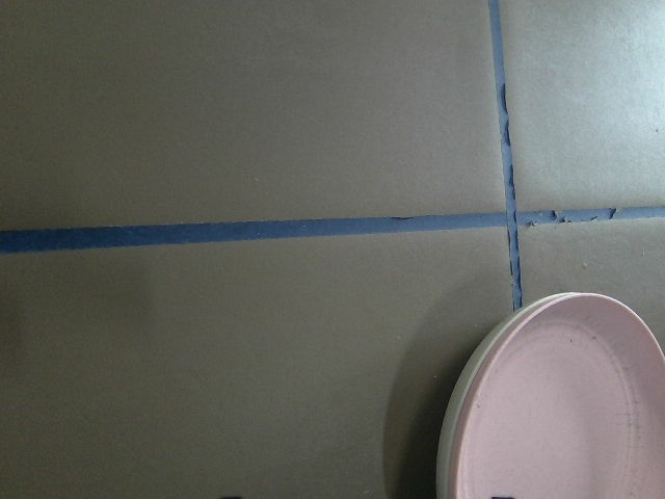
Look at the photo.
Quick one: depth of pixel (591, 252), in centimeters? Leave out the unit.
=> 38.5
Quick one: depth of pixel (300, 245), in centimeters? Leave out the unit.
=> 26.8
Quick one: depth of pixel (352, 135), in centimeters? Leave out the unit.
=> 28.5
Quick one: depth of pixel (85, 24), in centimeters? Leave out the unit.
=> 22.2
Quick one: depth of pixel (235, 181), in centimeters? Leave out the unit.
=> 25.2
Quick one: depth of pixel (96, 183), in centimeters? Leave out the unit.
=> 22.2
